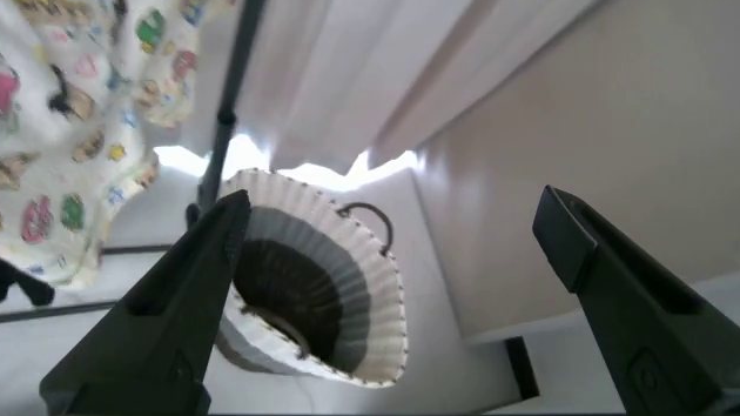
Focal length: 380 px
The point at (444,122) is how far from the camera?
55.1 inches
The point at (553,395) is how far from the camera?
55.5 inches
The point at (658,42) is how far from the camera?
36.8 inches
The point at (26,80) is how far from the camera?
11.6 inches
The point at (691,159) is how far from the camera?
34.5 inches
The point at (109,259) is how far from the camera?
38.9 inches
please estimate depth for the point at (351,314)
40.4 inches
